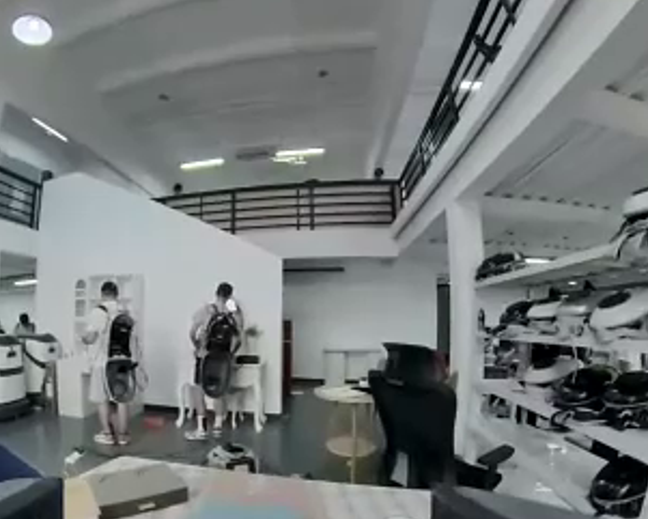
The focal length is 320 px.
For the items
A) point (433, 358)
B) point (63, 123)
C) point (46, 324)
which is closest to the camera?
point (433, 358)

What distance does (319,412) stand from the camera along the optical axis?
13.496 feet

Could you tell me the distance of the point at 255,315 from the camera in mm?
3812

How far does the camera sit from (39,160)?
5812mm

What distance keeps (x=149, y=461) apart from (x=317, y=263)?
18.340 ft

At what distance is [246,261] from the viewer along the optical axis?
12.961 feet

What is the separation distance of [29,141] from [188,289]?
557.0cm

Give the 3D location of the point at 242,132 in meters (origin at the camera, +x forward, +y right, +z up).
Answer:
(7.858, -1.890, 3.185)

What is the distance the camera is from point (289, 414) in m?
3.94

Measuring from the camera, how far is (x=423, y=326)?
6299mm

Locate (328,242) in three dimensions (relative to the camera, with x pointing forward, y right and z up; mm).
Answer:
(5567, 75, 288)

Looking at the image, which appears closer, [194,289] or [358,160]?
[194,289]

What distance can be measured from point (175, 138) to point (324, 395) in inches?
302.27

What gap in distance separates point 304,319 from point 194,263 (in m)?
2.85

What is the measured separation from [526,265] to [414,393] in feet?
6.27

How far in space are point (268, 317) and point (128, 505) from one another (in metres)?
3.30

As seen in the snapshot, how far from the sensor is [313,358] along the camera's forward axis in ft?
19.90

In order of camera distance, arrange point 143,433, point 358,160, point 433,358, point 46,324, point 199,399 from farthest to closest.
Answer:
point 358,160, point 46,324, point 199,399, point 143,433, point 433,358

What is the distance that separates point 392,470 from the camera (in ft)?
4.50

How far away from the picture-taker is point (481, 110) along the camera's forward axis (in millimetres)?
2264

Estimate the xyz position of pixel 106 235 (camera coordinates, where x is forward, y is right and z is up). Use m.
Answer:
(3.927, -2.966, 0.446)

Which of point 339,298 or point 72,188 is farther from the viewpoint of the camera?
point 339,298
